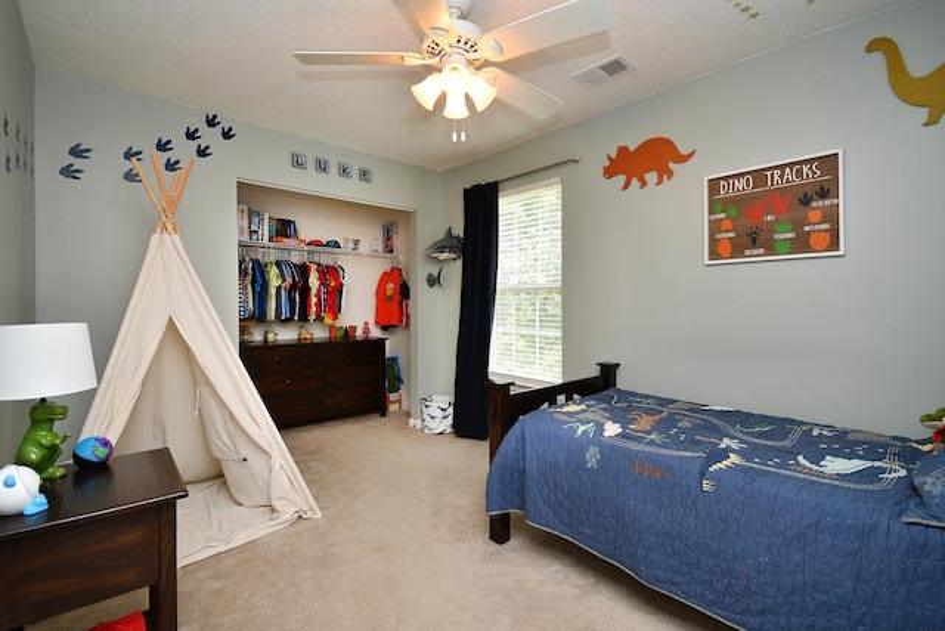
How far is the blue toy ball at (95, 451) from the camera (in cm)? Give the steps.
Edges: (72, 452), (113, 452)
Real size ~ 14.1 cm
Size in the image = 113 - 72 = 41 px
Focal length ~ 440 px
Distance = focal length * real size / size in the image = 440 * 14.1 / 41 = 151.3 cm
